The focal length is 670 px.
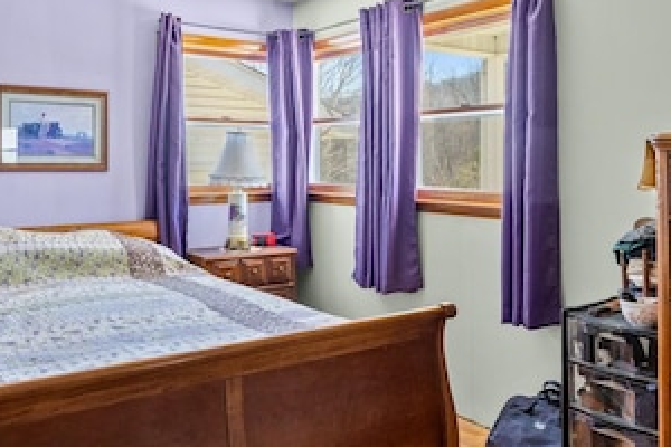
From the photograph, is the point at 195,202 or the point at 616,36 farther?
the point at 195,202

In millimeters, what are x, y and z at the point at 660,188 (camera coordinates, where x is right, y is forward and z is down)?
(1013, 2175, -118)

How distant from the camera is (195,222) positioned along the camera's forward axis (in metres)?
4.40

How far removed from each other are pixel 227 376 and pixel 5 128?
248 cm

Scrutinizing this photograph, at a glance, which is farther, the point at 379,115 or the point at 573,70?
the point at 379,115

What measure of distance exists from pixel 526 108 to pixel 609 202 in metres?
0.53

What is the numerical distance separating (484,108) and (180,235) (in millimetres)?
1943

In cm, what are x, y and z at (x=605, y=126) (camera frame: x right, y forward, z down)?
(114, 291, -42)

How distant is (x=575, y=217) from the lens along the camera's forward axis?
3.04 metres

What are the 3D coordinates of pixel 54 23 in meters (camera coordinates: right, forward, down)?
(-1.61, 3.69, -1.15)

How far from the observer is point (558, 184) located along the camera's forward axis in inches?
121

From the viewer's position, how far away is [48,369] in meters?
1.99

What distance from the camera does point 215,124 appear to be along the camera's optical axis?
14.8 feet

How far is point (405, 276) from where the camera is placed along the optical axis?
3.82 m

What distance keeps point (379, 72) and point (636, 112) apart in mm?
1461

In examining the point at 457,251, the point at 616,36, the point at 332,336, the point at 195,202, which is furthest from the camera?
the point at 195,202

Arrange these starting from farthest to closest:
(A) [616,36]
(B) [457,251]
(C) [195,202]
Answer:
1. (C) [195,202]
2. (B) [457,251]
3. (A) [616,36]

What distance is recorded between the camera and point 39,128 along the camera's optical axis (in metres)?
3.70

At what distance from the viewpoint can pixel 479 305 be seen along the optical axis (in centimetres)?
355

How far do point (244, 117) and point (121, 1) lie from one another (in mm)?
1154

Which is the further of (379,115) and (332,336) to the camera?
(379,115)

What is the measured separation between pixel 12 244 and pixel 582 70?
281 cm

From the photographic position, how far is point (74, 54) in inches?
149
